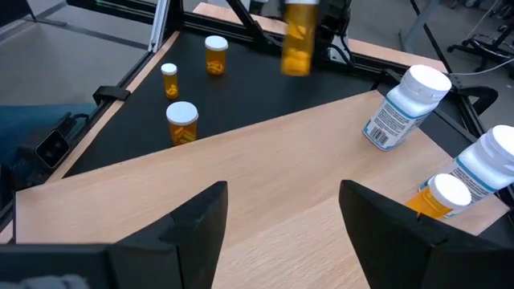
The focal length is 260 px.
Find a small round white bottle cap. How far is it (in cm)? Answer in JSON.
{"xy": [181, 111], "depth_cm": 38.8}
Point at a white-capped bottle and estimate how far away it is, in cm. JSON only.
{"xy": [411, 100], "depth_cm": 24.2}
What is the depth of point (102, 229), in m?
0.188
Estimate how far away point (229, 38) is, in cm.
64.9
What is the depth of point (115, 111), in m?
0.456
